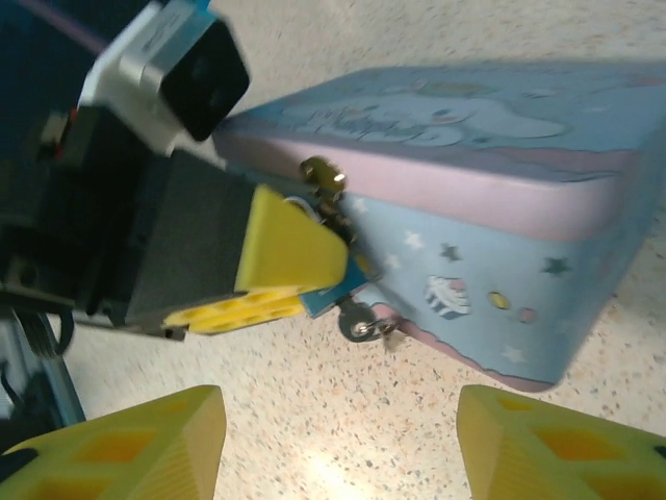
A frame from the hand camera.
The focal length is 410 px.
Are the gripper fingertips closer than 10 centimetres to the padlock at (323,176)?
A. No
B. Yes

B.

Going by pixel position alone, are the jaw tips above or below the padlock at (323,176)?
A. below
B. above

A.

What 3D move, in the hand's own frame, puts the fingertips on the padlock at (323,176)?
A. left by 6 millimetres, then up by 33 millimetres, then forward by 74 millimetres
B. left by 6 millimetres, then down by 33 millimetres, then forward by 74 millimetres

A.

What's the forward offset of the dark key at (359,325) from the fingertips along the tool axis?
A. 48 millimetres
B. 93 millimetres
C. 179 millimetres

A.

